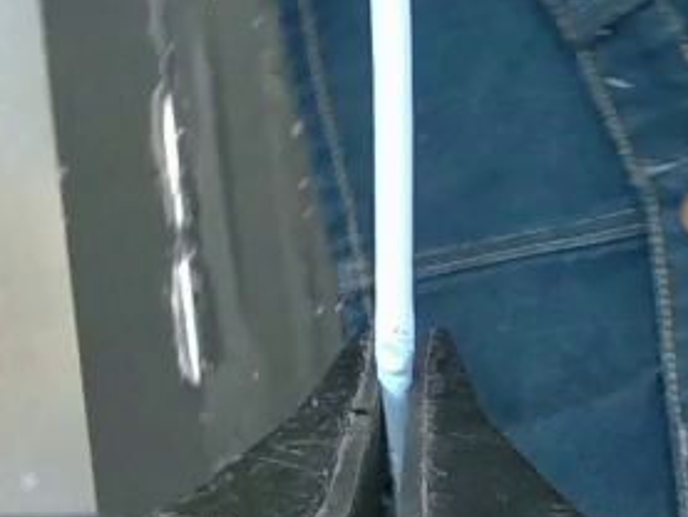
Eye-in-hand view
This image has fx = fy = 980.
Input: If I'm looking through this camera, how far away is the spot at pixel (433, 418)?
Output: It's roughly 103 mm from the lens.
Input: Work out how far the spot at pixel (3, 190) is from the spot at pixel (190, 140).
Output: Just about 89 mm.
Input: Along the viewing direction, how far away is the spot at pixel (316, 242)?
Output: Roughly 382 mm from the viewpoint.
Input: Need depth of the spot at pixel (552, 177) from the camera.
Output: Roughly 345 mm.
